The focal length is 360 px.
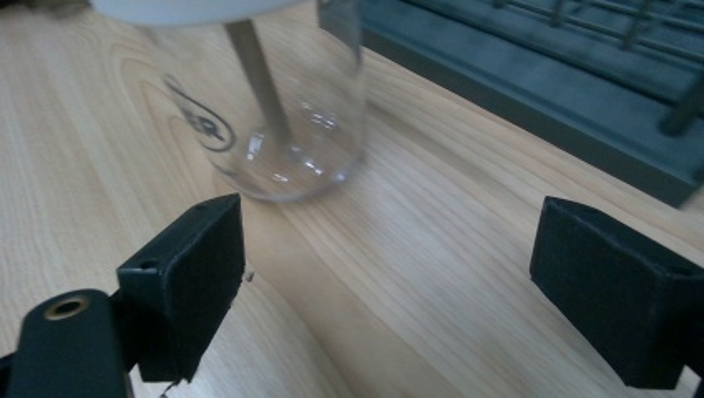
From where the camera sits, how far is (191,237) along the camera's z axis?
7.0 centimetres

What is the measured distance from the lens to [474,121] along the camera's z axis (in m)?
0.181

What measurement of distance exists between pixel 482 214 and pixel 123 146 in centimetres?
18.7

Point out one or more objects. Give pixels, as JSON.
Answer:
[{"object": "clear glass jar", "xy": [273, 106]}]

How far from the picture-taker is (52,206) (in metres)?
0.173

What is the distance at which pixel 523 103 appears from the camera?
0.167 metres

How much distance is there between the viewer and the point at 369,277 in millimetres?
136

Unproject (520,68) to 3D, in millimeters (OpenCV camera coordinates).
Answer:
(82, -63, 175)

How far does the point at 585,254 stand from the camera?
0.076 metres

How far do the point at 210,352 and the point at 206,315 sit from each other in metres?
0.061

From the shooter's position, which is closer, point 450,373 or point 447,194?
point 450,373

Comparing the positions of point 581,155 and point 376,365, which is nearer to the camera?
point 376,365

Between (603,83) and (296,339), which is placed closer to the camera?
(296,339)

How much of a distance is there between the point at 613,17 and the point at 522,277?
0.452ft

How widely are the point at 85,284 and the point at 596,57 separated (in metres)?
0.243

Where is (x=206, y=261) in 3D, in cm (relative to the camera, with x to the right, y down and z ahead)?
(-3.0, 1.3, 7.4)

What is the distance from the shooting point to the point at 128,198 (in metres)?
0.172

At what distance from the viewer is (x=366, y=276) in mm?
136
